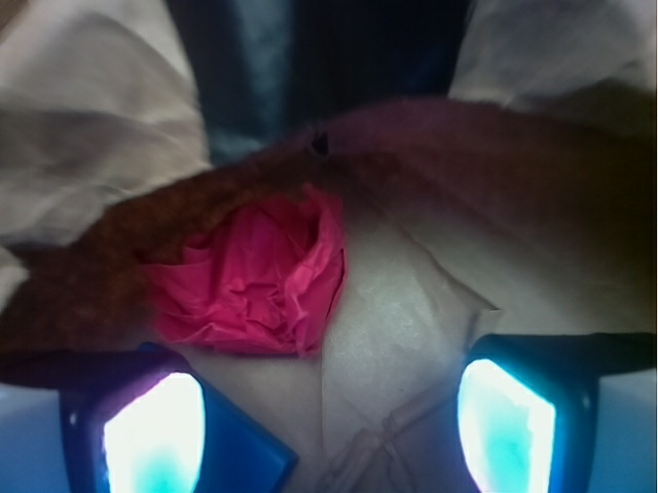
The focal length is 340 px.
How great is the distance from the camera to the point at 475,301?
0.105 m

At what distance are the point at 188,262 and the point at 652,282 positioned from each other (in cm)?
13.2

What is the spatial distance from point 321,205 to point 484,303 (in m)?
0.062

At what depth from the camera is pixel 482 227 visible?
10.5 cm

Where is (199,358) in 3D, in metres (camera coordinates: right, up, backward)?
(-0.038, -0.036, -0.113)

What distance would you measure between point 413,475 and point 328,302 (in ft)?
0.188

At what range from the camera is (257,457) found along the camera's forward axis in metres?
0.090

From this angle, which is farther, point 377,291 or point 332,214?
point 377,291

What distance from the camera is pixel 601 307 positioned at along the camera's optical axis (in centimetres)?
9.5

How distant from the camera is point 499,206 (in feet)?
0.336

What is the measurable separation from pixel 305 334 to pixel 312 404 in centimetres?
3.8

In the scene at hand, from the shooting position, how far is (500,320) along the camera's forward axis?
0.334ft

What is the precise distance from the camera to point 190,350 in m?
0.114

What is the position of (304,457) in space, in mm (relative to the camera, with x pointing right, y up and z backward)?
(-2, -62, -99)

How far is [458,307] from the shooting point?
10.6 cm

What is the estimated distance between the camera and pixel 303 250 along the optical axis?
0.279 feet

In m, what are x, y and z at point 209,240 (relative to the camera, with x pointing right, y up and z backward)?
(-0.025, 0.003, -0.081)

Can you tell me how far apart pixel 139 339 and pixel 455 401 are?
0.106 metres

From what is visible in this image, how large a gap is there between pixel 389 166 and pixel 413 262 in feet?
0.109
